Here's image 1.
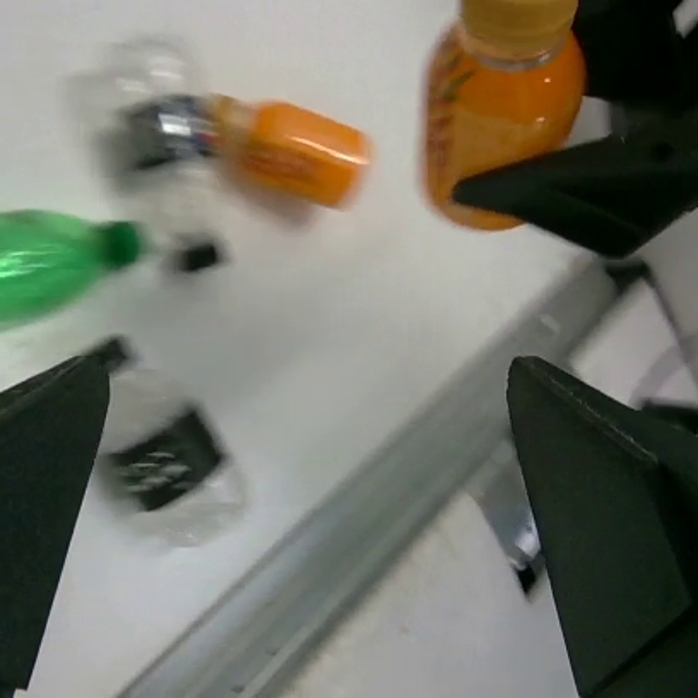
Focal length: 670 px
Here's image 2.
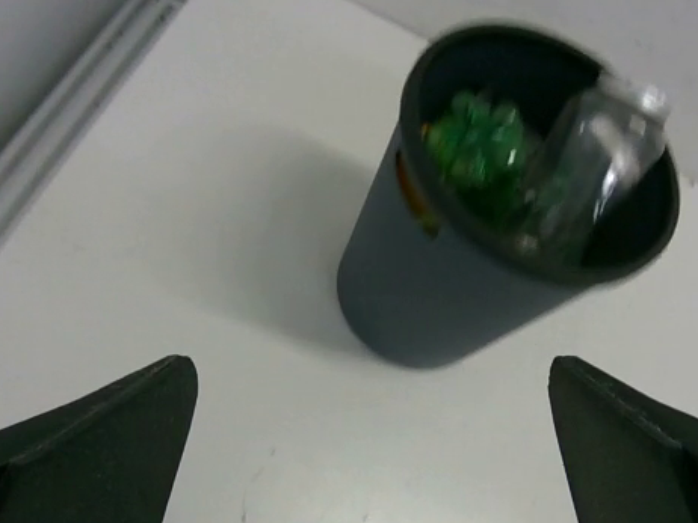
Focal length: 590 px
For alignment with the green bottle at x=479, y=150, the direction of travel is right.
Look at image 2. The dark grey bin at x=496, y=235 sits 18.7 centimetres from the gripper's fingertips.
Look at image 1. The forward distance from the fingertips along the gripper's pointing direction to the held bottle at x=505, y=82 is 12.4 centimetres.
